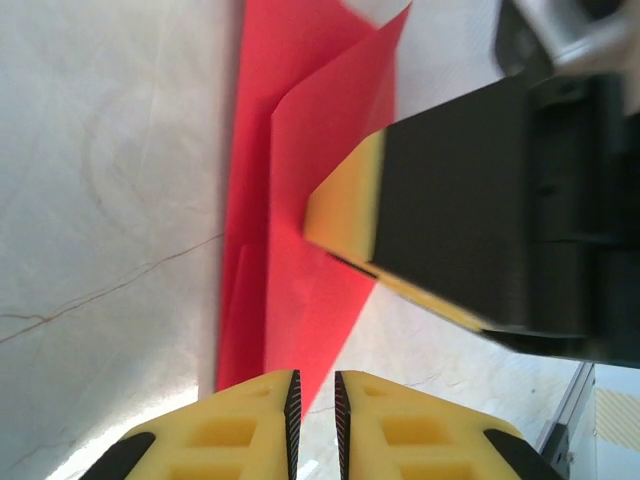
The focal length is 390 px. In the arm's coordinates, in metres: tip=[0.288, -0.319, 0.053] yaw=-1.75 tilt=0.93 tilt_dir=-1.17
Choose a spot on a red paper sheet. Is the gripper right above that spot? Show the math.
Red paper sheet: at (316, 80)
Going straight down, the gripper lands at: (227, 360)
Offset right in the picture: about 0.031 m
Offset up in the picture: about 0.090 m
Picture right, in the arm's axes = (cos(yaw), sin(yaw)) = (cos(-1.75), sin(-1.75)) = (-0.178, -0.984)
Picture up, in the arm's axes = (-sin(yaw), cos(yaw)) = (0.984, -0.178)
Move = offset right * picture right + offset up * picture up = 0.031 * (-0.178, -0.984) + 0.090 * (0.984, -0.178) = (0.083, -0.047) m
New position = tip + move = (0.288, -0.319) + (0.083, -0.047) = (0.371, -0.366) m
Length of the move = sqrt(0.083^2 + (-0.047)^2) = 0.095 m
Lined up (within 0.02 m)? 0.095 >= 0.02, so no
